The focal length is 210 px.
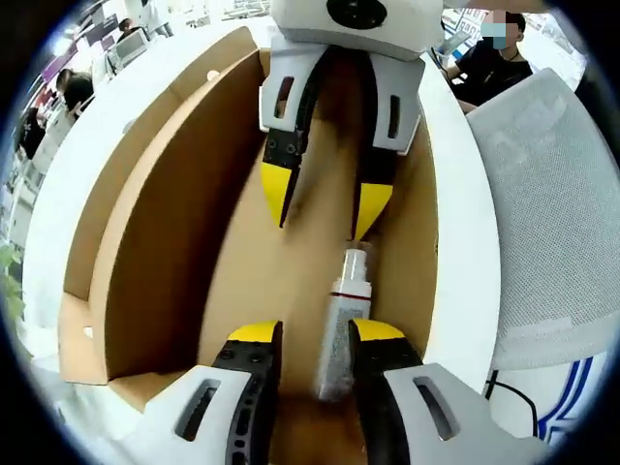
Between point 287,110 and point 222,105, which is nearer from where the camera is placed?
point 287,110

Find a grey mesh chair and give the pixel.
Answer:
(552, 203)

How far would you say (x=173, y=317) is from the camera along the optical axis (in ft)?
0.386

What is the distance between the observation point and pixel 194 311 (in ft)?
0.454

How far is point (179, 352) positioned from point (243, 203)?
0.477 feet

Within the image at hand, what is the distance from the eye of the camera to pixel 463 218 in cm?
19.8

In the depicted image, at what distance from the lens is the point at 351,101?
18.4 cm

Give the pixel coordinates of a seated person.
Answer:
(494, 63)

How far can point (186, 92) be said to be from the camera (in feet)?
0.609

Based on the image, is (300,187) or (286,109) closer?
(286,109)

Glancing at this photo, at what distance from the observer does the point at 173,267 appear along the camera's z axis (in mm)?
118

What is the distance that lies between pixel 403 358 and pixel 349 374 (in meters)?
0.067

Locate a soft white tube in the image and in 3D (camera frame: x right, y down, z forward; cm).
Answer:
[344,310], at (1.8, 5.3, 12.7)

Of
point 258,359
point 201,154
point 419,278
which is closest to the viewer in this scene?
point 258,359

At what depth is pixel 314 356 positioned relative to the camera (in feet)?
0.454

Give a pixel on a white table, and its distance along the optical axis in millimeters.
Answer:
(455,194), 208 millimeters

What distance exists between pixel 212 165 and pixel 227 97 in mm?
59

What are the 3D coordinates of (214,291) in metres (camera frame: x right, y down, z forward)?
(-0.083, 0.050, 0.147)

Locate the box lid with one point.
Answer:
(102,194)

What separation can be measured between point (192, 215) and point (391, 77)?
15.9 cm

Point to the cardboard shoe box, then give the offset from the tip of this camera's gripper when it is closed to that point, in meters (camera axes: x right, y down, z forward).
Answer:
(145,252), offset (-0.097, -0.037, -0.036)

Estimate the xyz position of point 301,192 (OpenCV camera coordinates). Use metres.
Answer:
(-0.014, -0.034, 0.183)

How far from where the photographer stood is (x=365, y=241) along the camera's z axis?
0.165 meters
